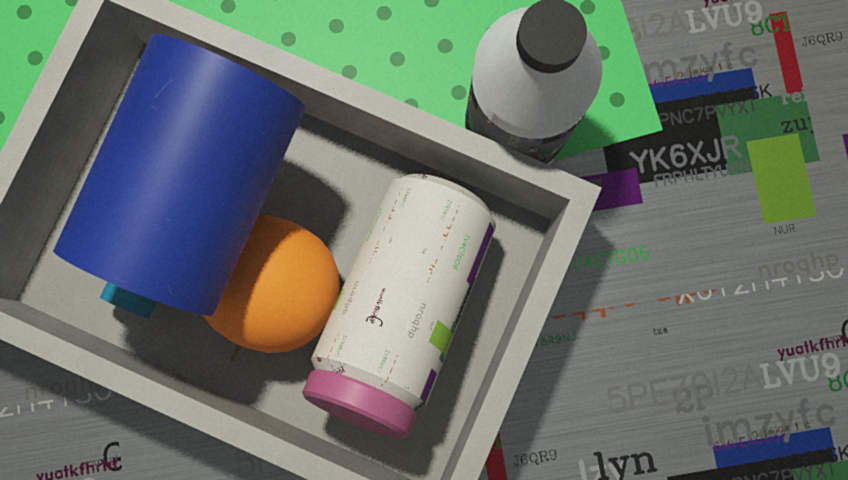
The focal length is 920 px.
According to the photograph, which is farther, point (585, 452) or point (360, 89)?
point (585, 452)

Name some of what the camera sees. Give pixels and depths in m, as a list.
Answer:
- bottle [534, 79]: 0.423 m

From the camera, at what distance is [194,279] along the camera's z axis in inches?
16.53

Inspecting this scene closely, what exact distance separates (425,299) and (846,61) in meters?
0.32

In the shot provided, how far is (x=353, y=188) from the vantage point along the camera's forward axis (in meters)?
0.56

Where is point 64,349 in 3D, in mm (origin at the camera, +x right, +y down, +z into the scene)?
(-186, 57, 478)

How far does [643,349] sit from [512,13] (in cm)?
22.3

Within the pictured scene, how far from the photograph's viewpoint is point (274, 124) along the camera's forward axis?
1.407 ft

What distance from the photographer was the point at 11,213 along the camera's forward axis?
50.3 cm

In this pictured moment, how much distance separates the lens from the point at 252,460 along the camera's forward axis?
0.55m

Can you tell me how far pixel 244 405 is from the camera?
0.54 metres

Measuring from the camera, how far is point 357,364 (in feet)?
1.52

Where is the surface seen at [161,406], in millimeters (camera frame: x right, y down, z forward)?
(-135, 86, 474)

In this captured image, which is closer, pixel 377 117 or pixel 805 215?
pixel 377 117

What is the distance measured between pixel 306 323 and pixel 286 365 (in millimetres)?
67

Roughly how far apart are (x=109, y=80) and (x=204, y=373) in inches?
7.22

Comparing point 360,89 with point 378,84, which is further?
point 378,84

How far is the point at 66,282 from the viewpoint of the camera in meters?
0.55
